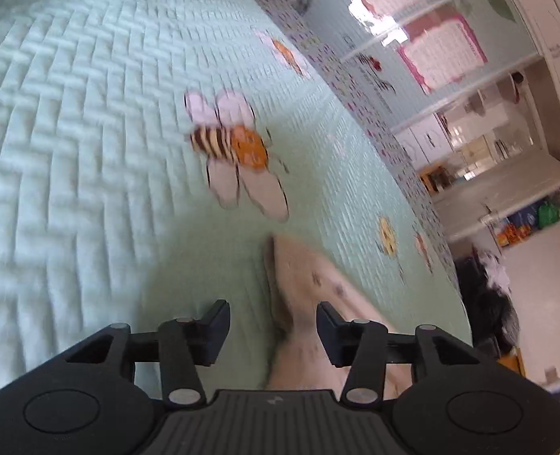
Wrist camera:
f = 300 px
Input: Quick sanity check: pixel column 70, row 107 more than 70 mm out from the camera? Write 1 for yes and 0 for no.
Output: 1
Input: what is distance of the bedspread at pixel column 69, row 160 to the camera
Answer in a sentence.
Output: Its depth is about 128 mm.
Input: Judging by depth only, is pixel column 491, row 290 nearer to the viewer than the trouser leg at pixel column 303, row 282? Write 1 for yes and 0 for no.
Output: 0
